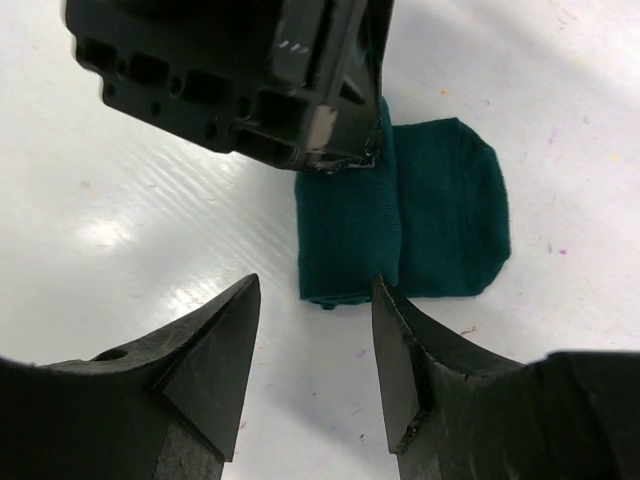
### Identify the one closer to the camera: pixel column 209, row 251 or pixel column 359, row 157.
pixel column 359, row 157

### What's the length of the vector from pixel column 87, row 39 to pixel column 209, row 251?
11 centimetres

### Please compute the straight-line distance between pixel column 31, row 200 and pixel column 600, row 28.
30 centimetres

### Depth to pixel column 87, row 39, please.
10 centimetres

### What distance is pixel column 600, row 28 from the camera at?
20 centimetres

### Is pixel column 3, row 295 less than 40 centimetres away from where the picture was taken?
yes

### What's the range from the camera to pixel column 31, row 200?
19 centimetres

